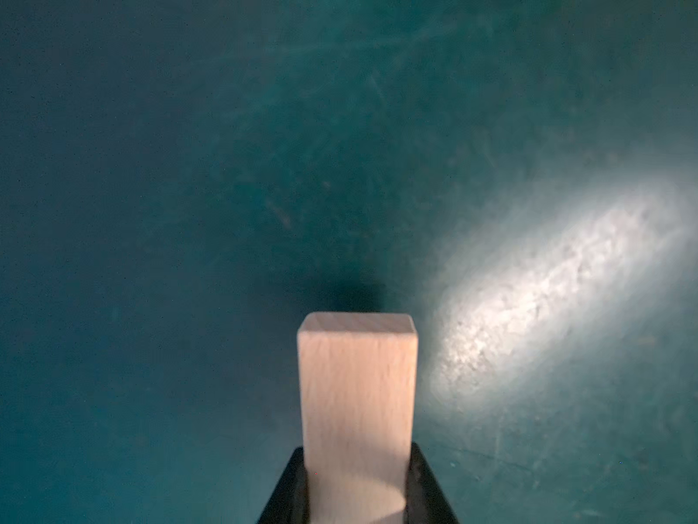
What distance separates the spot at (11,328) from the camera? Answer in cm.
Somewhere near 11 cm.
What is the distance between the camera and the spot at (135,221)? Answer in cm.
Around 9 cm.
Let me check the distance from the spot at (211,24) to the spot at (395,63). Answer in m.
I get 0.04 m.
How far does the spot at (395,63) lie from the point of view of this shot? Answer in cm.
The camera is 7 cm from the spot at (395,63).
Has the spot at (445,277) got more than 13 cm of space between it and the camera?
No
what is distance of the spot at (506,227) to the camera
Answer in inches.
Estimated at 3 in.
